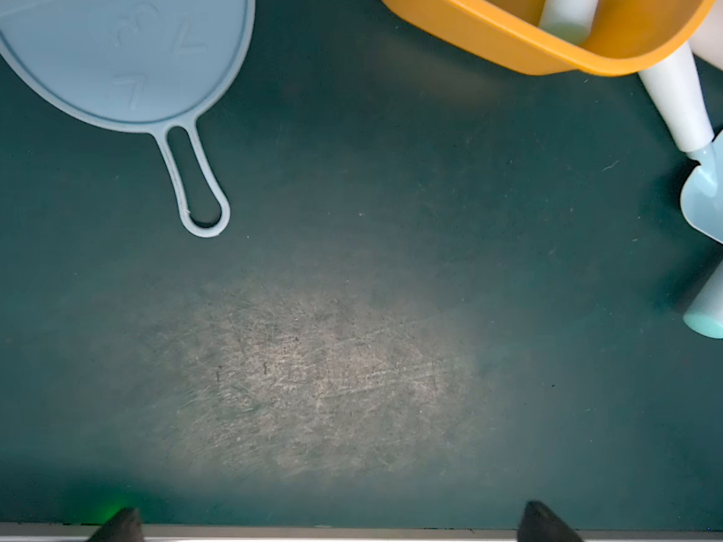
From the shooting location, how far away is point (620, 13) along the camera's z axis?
0.699 ft

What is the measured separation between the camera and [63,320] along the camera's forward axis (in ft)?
0.710

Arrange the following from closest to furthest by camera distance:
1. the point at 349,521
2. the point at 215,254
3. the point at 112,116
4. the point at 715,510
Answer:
the point at 112,116, the point at 215,254, the point at 349,521, the point at 715,510

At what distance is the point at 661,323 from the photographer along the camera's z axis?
0.317 m

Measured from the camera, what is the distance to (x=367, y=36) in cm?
21.8

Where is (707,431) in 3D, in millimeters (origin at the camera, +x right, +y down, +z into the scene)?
(277, 121, 358)

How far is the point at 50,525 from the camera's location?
0.800 ft

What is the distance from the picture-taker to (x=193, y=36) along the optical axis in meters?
0.192

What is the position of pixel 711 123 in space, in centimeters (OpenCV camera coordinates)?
(22.5, -9.0, 28.5)

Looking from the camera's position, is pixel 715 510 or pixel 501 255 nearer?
pixel 501 255

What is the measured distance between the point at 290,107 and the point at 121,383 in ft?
0.576

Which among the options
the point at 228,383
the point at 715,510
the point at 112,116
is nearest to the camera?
the point at 112,116

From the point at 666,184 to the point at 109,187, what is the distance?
34.1 cm

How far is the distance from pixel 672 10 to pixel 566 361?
0.202 meters

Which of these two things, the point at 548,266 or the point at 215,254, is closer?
the point at 215,254

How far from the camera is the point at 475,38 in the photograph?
0.194 metres

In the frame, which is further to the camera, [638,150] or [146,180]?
[638,150]

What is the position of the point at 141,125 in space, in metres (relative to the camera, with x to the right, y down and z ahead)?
(-0.109, -0.067, 0.195)

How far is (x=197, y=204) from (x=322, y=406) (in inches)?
5.53

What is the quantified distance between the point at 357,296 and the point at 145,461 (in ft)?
0.531

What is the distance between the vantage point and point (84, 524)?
9.82 inches

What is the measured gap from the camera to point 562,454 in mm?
328

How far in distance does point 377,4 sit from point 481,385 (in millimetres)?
230
